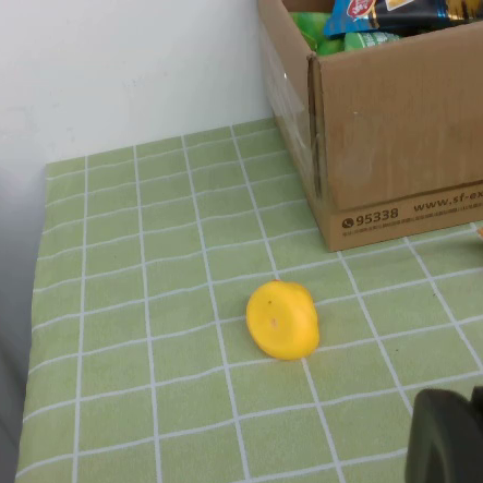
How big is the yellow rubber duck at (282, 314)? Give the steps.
Physical size ≈ 5.1 cm
Endpoints: (282, 281), (282, 359)
Size in the image = 359 - 281 = 78 px
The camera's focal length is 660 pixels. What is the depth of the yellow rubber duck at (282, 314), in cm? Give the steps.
Distance = focal length · physical size / size in the image = 660 · 5.1 / 78 = 43.2 cm
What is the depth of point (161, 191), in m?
0.615
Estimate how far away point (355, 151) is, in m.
0.436
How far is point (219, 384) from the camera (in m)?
0.422
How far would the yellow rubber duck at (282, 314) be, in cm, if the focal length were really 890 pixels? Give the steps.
Distance = focal length · physical size / size in the image = 890 · 5.1 / 78 = 58.2 cm
